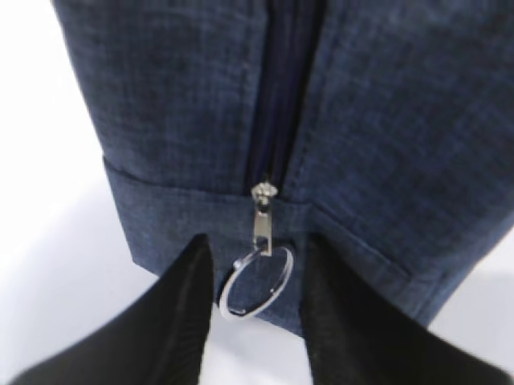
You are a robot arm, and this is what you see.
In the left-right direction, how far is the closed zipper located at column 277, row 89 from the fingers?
5 mm to the right.

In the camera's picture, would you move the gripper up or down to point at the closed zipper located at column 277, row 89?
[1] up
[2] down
[1] up

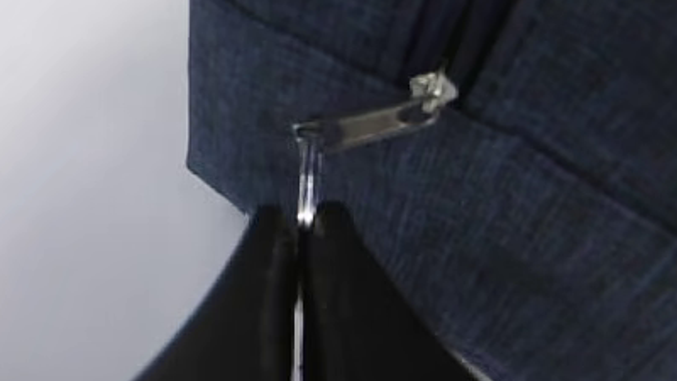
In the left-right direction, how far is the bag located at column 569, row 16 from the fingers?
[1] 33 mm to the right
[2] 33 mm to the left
[1] 33 mm to the right

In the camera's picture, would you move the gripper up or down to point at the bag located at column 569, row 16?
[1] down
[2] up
[2] up

